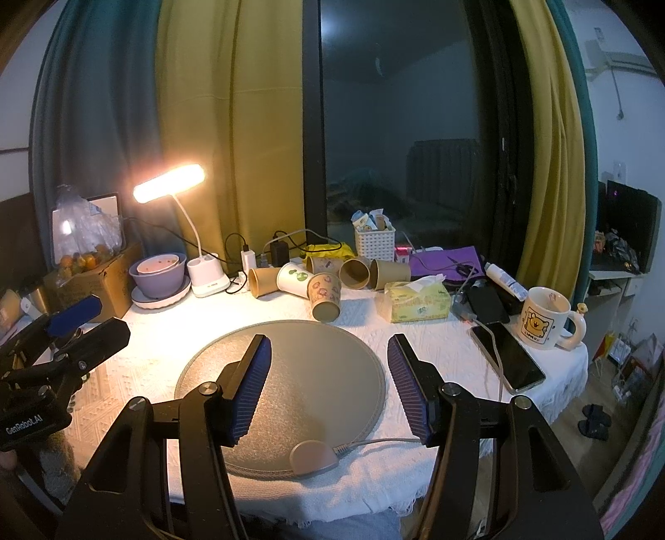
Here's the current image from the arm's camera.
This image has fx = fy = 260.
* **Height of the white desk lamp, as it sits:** 29.9 centimetres
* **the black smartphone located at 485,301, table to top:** 4.3 centimetres
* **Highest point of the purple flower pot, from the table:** 9.3 centimetres
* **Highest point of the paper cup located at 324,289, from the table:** 6.5 centimetres
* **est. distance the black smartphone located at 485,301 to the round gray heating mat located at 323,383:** 35.9 centimetres
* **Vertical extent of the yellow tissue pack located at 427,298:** 7.3 centimetres
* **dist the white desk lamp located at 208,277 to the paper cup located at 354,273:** 37.6 centimetres
